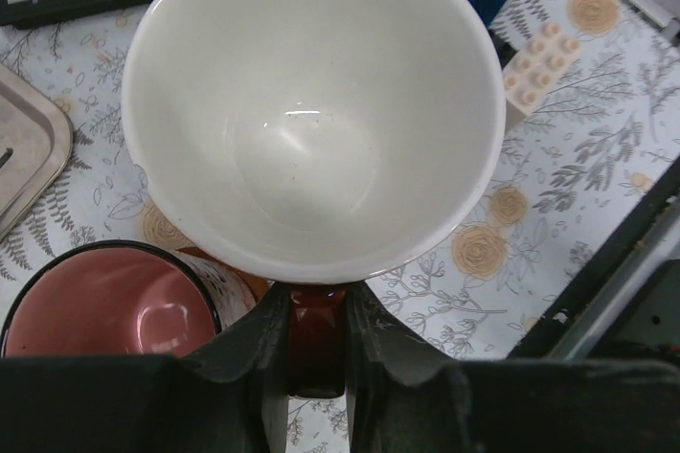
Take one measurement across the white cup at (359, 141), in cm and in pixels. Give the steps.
Actual size: about 10.4 cm
Edges: (126, 141), (500, 141)
Size in pixels = 500 - 126 = 374 px
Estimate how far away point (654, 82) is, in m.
0.32
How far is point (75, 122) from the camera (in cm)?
29.7
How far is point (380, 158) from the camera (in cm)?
15.5
